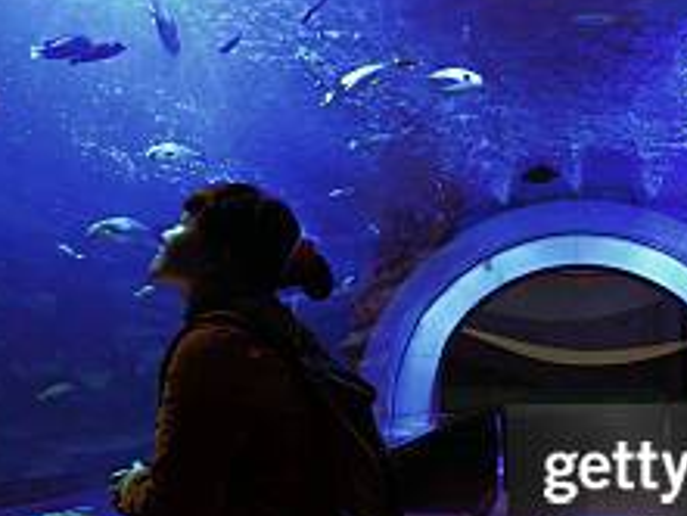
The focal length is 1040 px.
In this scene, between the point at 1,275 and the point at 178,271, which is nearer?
the point at 178,271

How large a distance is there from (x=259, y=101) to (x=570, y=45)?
28.8ft

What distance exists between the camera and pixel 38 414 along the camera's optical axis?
3570cm

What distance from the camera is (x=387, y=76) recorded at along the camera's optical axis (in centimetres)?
1417

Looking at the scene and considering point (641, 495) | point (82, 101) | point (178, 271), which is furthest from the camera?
point (82, 101)

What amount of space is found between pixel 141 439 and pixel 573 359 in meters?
16.3

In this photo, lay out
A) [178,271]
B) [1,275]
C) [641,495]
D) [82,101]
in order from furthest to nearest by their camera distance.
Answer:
1. [1,275]
2. [82,101]
3. [641,495]
4. [178,271]

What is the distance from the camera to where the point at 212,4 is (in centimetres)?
1516

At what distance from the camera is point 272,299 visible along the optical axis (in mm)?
1773

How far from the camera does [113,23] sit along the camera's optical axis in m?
21.1

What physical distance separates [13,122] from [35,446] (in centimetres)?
1173

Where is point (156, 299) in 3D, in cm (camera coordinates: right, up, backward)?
(-669, -154, -3721)

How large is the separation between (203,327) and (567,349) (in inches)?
1163

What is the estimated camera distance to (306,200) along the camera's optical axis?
2199 cm

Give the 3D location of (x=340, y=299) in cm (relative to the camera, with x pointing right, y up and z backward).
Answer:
(-5, -77, -1852)

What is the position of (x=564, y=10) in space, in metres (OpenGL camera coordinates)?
(2.42, 2.69, -11.59)

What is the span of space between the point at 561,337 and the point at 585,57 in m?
18.9

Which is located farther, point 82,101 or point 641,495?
point 82,101

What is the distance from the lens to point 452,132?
1477 cm

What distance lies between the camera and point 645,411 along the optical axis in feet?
51.9

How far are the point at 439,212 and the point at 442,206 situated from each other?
0.11 metres

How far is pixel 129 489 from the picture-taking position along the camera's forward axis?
1672 millimetres
